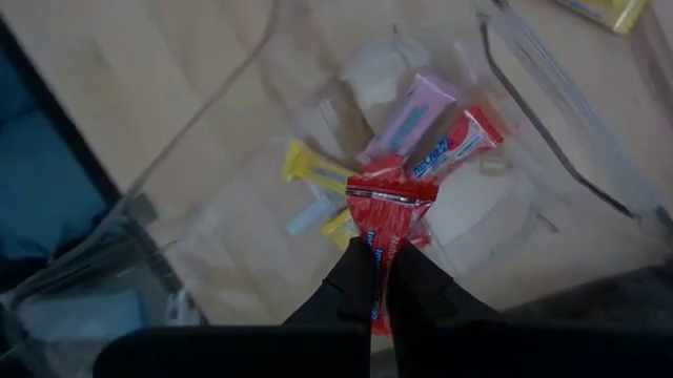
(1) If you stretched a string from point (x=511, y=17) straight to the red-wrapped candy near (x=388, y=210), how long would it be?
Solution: Approximately 14.7 centimeters.
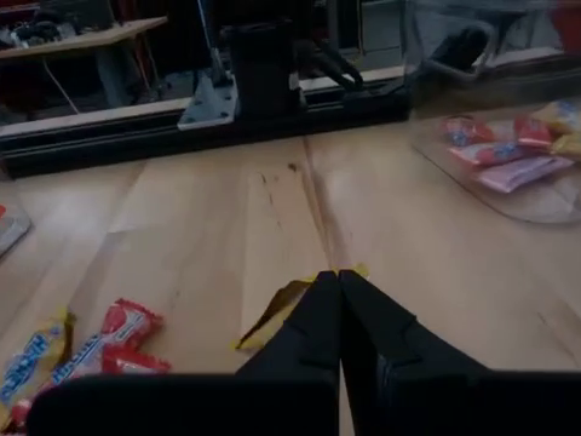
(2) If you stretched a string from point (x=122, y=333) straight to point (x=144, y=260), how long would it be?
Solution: Approximately 6.5 centimeters.
